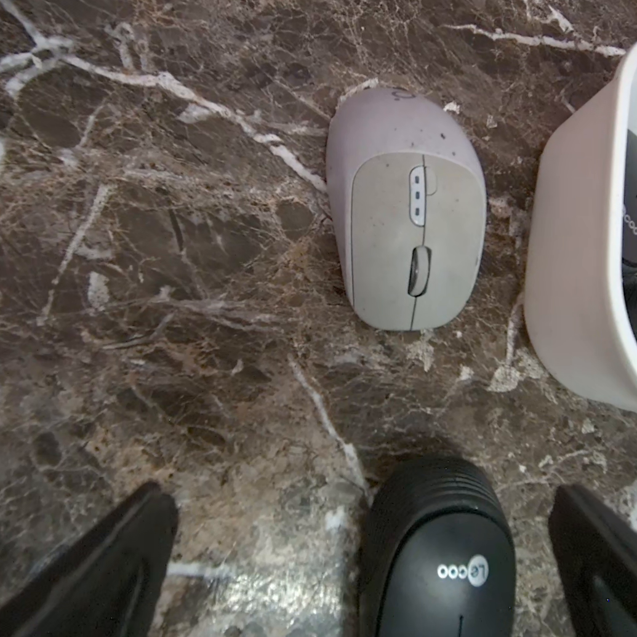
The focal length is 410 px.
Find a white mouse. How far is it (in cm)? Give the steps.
Location: (405, 186)
Opposite edges: (394, 89), (424, 328)
Size in pixels = √((424 − 394)² + (328 − 89)²) = 241 px
Real size ≈ 9.8 cm
Depth = focal length × real size / size in pixels = 410 × 9.8 / 241 = 16.7 cm
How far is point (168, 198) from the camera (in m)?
0.17
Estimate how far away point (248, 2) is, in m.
0.20
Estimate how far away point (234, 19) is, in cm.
19.2
